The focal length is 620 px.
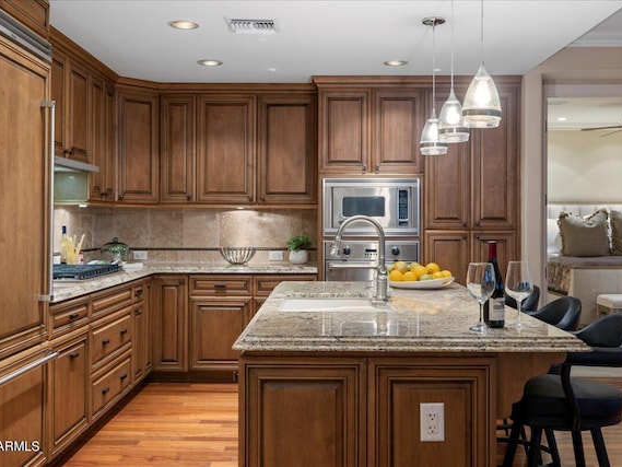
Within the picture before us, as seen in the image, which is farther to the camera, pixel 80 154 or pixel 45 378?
pixel 80 154

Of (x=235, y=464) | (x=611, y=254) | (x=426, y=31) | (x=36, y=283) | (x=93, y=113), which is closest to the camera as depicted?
(x=36, y=283)

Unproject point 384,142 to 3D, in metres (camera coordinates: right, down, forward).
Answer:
(0.58, -0.72, 4.91)

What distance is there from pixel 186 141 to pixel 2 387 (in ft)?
10.1

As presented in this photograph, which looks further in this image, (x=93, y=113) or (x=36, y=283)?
(x=93, y=113)

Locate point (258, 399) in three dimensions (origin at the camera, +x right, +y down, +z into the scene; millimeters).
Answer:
(-165, 522, 1944)

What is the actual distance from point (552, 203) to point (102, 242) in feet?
19.9

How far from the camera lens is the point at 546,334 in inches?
76.5

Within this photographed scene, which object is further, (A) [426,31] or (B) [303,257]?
(B) [303,257]

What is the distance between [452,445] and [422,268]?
135cm

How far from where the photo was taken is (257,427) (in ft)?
6.36

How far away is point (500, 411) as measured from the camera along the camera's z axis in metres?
1.97

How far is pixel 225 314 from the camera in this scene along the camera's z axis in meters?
4.83

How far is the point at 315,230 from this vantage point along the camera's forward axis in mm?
5484

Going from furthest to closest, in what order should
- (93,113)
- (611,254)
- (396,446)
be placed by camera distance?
(611,254) > (93,113) > (396,446)

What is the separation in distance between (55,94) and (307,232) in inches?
96.5

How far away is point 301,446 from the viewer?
195 centimetres

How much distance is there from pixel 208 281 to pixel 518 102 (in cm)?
283

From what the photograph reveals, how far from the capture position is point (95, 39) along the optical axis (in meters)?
3.87

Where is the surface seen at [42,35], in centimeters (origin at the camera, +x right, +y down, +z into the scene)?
(-115, -85, 265)

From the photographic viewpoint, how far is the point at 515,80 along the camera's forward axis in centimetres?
488

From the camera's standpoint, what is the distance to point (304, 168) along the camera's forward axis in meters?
5.11

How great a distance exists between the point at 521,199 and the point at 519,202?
0.10 ft
